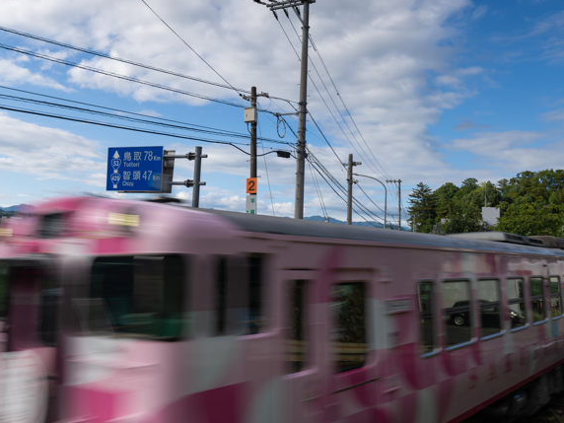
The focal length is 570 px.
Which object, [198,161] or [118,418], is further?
[198,161]

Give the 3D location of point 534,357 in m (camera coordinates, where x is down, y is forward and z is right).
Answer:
(2.32, 9.59, 4.04)

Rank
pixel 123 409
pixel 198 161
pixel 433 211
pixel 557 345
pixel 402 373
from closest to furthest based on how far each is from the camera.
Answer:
pixel 123 409 → pixel 402 373 → pixel 557 345 → pixel 198 161 → pixel 433 211

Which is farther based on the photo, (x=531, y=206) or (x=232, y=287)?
(x=531, y=206)

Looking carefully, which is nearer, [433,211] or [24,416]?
[24,416]

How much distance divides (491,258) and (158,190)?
1338 cm

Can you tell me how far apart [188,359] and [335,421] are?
1771 mm

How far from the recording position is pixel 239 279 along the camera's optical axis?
4.04 metres

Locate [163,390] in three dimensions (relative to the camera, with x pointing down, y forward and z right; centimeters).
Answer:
(108, 348, -73)

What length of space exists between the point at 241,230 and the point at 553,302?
28.1 feet

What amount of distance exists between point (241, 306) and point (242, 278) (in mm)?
191

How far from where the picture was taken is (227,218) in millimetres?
4097

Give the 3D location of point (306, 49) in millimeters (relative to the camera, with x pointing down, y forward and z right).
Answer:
(-5245, 18089, 766)

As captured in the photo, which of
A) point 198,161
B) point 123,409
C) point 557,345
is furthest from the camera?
point 198,161

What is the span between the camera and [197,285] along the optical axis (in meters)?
3.70

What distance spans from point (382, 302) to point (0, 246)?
3.47 metres

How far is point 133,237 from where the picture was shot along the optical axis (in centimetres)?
377

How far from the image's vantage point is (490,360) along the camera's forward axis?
7.85 m

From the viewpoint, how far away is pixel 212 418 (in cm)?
376

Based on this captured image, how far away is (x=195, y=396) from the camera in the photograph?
363 centimetres

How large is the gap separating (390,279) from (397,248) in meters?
0.35

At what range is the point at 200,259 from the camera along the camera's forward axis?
12.2ft

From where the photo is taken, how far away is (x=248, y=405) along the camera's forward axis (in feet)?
13.1
